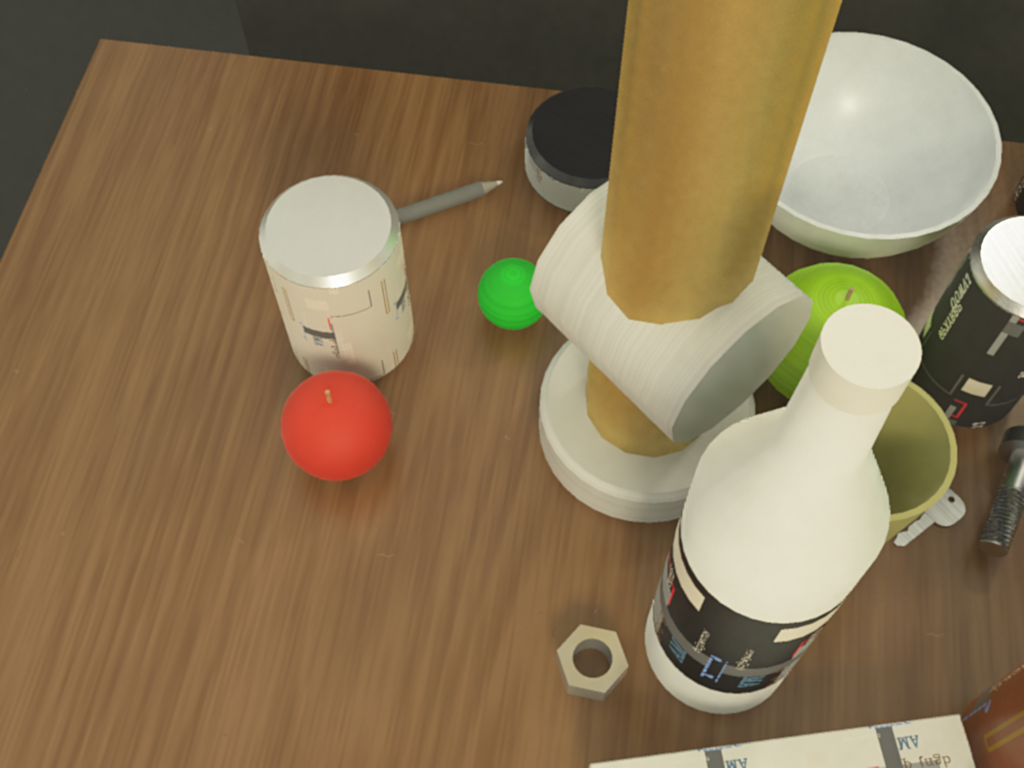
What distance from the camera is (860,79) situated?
2.486ft

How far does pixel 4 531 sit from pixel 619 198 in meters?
0.402

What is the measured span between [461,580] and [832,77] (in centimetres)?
41.0

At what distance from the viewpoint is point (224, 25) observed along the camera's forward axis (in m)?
1.987

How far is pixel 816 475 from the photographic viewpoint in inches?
15.52

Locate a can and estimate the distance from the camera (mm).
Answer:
[339,275], 593 mm

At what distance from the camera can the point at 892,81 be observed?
0.752 metres

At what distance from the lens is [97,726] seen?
59.0cm

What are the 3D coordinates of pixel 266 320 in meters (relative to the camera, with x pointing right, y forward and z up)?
(-0.151, 0.710, 0.039)

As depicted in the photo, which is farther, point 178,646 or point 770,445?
point 178,646

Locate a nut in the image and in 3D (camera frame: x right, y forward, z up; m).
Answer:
(599, 643), at (0.045, 0.599, -0.134)

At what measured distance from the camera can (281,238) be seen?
60.4cm

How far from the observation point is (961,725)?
0.552 m

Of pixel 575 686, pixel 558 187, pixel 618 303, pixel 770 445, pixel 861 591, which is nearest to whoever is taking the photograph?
pixel 770 445

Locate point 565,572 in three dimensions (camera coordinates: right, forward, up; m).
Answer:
(0.029, 0.630, -0.103)

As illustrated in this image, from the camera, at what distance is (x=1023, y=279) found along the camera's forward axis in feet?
1.894

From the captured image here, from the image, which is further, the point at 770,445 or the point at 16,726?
the point at 16,726

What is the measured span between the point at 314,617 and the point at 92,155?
363 millimetres

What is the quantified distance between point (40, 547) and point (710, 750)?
37.4 cm
